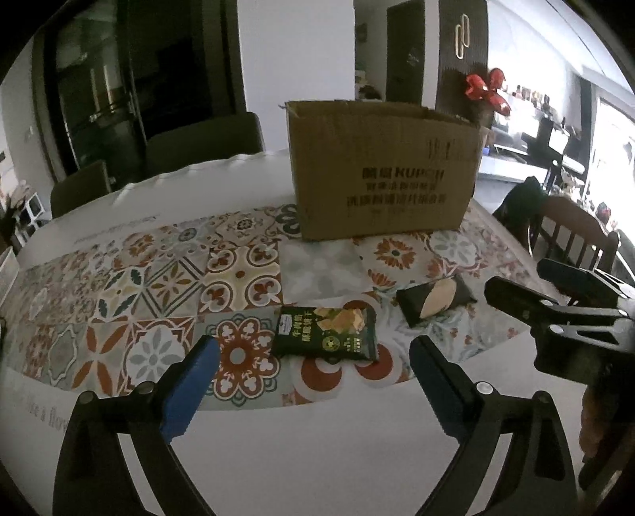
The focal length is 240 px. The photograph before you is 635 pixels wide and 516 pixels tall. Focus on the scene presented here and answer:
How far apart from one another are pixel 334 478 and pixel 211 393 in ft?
0.382

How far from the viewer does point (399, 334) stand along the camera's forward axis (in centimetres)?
20.5

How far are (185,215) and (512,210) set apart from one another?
2.076ft

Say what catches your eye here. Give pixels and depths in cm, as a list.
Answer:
- patterned table runner (167, 286): 25.2 cm
- open cardboard box (383, 169): 23.2 cm
- dark green snack packet (326, 332): 19.6 cm

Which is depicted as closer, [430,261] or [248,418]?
[248,418]

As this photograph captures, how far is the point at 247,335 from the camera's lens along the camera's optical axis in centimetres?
20.9

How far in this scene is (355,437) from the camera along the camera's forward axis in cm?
14.4

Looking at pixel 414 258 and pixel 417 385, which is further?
pixel 414 258

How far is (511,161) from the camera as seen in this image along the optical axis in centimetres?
181.7

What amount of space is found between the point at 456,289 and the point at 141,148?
1.716m

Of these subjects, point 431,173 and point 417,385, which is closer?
point 417,385

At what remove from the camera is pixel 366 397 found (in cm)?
16.6

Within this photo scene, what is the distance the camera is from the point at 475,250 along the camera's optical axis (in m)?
0.280

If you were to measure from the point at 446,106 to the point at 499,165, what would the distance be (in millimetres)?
820

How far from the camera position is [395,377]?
17.6cm

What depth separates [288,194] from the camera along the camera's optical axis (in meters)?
0.388

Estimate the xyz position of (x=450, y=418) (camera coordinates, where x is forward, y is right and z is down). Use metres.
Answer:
(0.065, 0.048, 0.053)

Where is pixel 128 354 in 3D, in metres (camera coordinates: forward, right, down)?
(0.187, -0.192, 0.087)
